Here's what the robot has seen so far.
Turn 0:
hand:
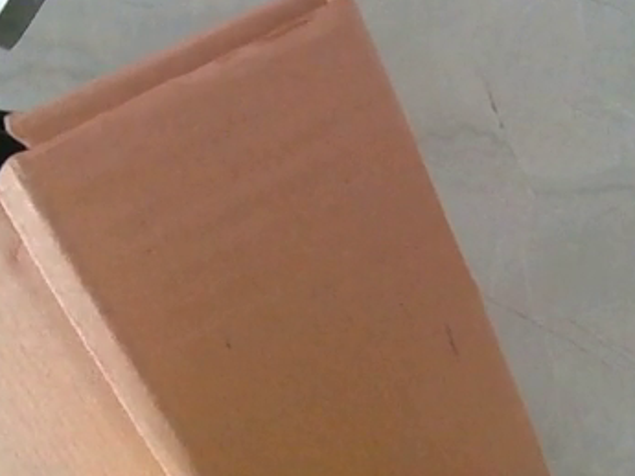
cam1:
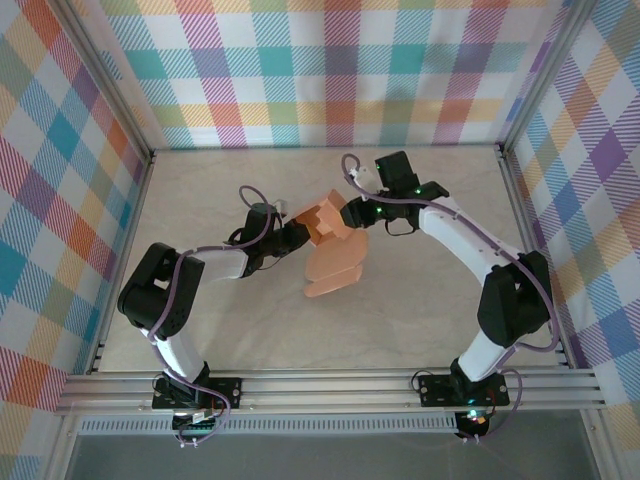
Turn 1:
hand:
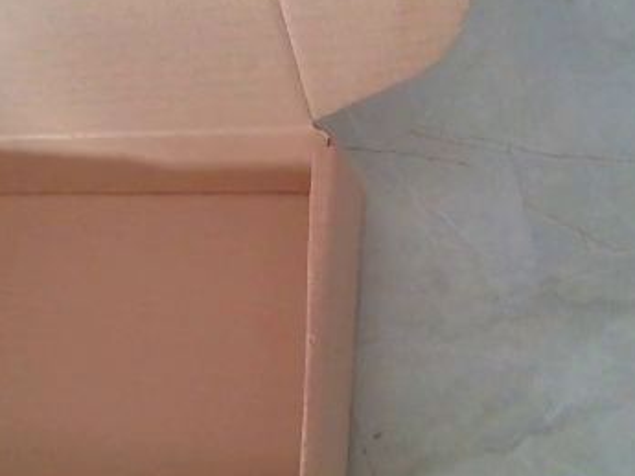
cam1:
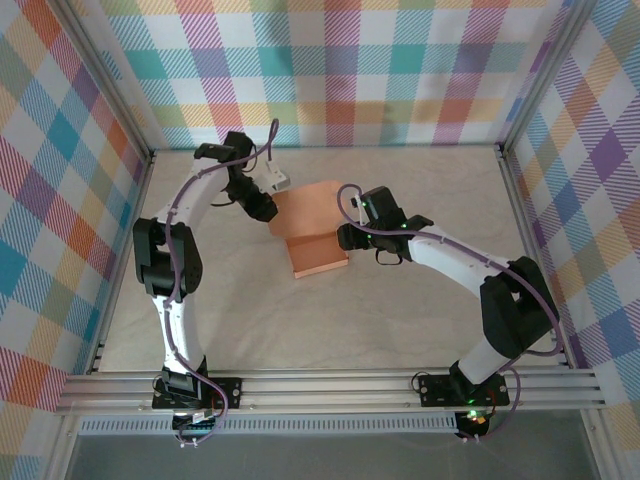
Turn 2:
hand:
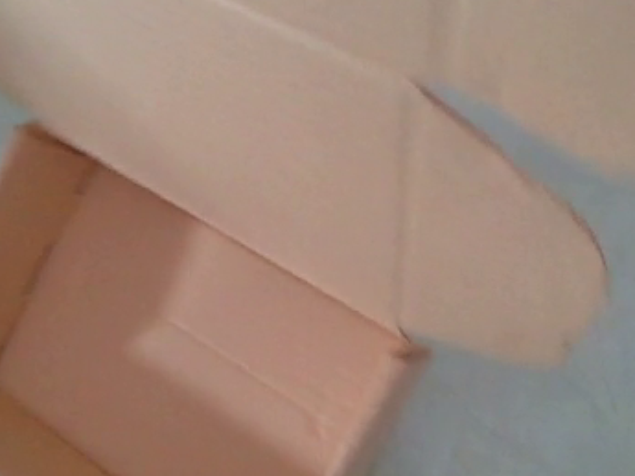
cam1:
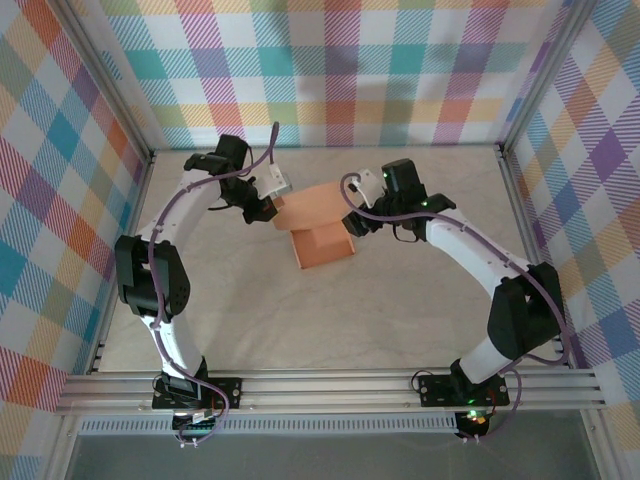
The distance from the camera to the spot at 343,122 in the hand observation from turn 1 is 22.2 cm.
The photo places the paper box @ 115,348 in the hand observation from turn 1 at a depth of 22.2 cm.
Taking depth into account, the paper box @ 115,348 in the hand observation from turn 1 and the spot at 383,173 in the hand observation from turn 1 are 9.8 cm apart.
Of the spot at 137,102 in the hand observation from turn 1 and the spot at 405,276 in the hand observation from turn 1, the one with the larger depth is the spot at 405,276 in the hand observation from turn 1.
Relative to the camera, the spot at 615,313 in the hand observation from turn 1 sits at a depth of 19.3 cm.
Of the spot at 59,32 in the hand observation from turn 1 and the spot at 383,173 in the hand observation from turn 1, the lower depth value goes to the spot at 59,32 in the hand observation from turn 1.
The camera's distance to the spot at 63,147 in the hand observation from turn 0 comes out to 7.7 cm.
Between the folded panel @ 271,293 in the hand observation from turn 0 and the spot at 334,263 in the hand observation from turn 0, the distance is 0.8 cm.
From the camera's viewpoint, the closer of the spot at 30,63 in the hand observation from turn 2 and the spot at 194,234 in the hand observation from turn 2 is the spot at 30,63 in the hand observation from turn 2.
